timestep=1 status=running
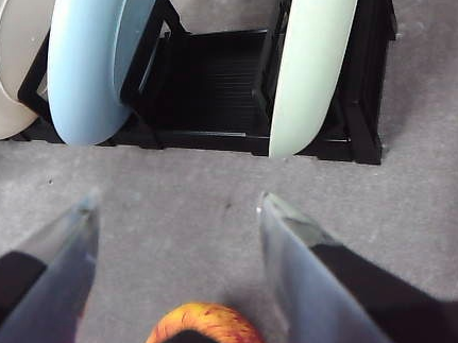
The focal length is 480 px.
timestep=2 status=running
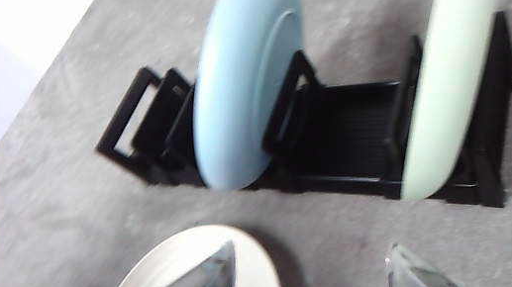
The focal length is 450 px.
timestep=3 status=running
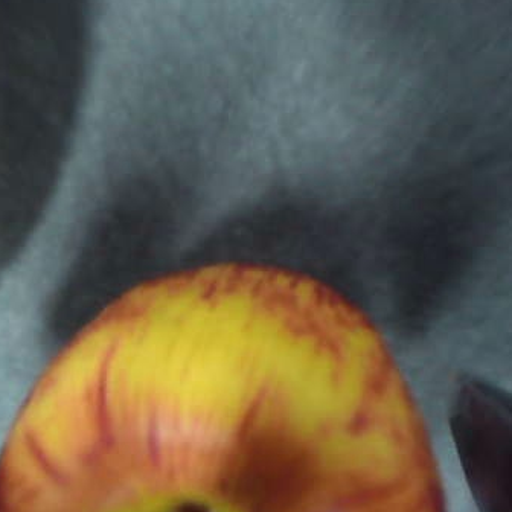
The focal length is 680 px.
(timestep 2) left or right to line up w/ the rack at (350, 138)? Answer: right
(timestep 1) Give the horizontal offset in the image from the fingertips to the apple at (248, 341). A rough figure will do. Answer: right by 36 millimetres
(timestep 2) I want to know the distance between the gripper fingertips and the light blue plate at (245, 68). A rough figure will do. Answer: about 194 millimetres
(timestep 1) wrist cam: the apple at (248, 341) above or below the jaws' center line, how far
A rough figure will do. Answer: down by 138 millimetres
